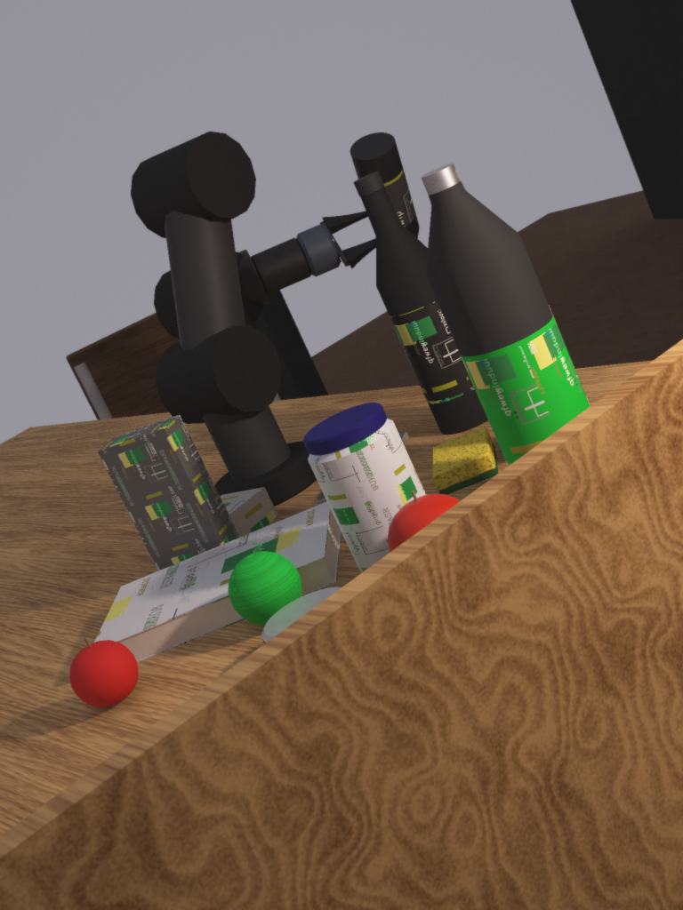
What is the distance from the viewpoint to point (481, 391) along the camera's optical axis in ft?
4.10

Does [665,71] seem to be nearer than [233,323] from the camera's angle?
No

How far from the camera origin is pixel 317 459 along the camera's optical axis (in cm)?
126.6

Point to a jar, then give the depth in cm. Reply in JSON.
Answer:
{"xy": [363, 476], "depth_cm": 125.1}

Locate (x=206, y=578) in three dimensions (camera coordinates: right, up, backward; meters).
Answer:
(-0.134, -0.122, -1.416)

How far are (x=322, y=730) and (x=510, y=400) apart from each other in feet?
1.93

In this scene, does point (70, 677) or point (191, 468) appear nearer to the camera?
point (70, 677)

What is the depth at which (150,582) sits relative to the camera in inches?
58.43

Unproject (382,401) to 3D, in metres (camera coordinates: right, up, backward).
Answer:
(0.055, 0.072, -1.900)

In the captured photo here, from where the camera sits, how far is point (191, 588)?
4.609 feet

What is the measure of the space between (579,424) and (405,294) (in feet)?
2.53

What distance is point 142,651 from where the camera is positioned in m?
1.36

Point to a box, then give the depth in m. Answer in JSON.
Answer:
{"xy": [167, 491], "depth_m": 1.499}

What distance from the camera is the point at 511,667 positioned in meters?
0.77

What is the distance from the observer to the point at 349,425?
1255 millimetres

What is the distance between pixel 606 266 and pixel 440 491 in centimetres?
456.4

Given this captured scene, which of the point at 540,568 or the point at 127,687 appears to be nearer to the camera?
the point at 540,568

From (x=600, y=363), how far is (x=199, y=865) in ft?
13.17

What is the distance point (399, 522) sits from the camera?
1197 millimetres
